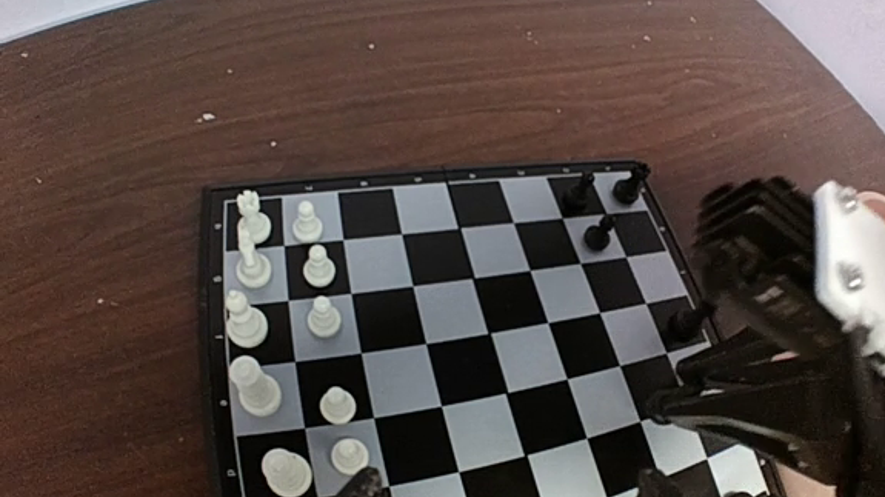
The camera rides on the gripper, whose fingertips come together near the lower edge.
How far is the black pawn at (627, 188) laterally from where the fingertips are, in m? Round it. Just about 0.07 m to the right.
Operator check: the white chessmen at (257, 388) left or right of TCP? Looks like left.
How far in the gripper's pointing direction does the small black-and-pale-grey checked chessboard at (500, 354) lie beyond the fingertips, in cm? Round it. Something like 14 cm.
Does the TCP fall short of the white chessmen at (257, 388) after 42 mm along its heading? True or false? true
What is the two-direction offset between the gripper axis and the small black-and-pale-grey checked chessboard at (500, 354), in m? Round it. The gripper should go 0.01 m to the left and 0.07 m down.
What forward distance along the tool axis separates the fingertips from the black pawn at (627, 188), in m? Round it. Around 0.24 m to go.
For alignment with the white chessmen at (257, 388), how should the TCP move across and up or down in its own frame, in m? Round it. To line the gripper up with the white chessmen at (257, 388) in its own frame, it should move 0.11 m to the left and 0.05 m down.
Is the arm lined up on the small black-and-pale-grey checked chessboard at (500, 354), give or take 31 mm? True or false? false
